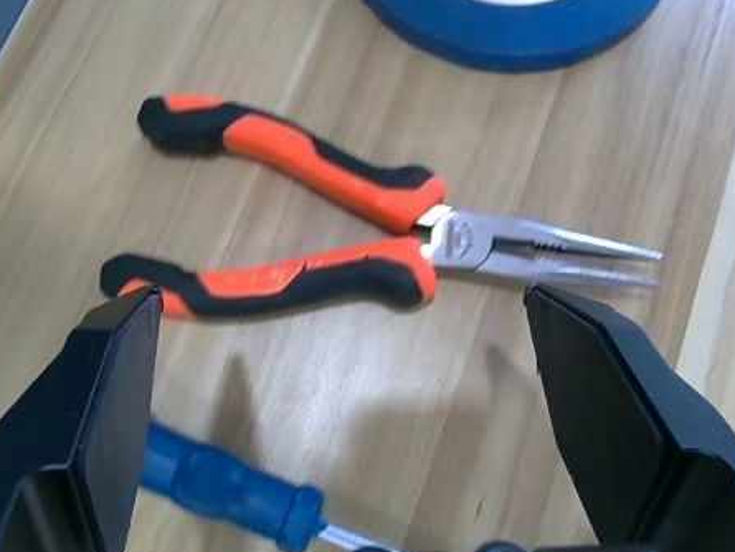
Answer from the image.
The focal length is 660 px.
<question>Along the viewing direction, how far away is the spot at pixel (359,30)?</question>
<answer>22 centimetres.</answer>
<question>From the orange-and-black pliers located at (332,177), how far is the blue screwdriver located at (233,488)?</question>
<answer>9 centimetres.</answer>
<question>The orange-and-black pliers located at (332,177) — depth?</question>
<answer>20 centimetres.</answer>
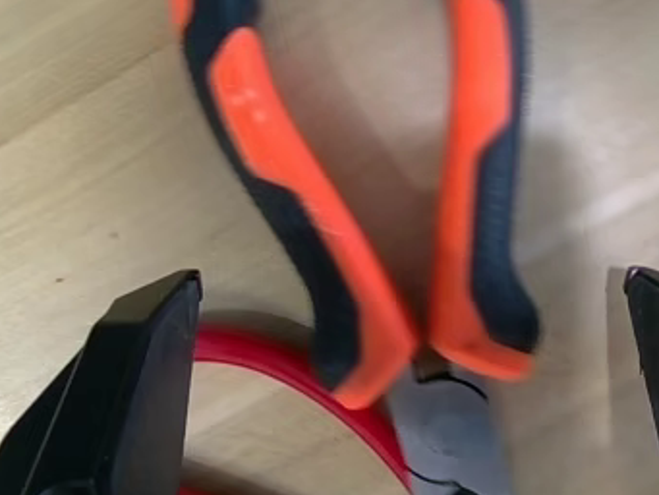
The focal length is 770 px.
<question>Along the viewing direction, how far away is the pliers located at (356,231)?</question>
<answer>13 centimetres.</answer>
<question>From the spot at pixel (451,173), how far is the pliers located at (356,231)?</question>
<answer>2 centimetres.</answer>
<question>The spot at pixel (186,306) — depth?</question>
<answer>12 centimetres.</answer>
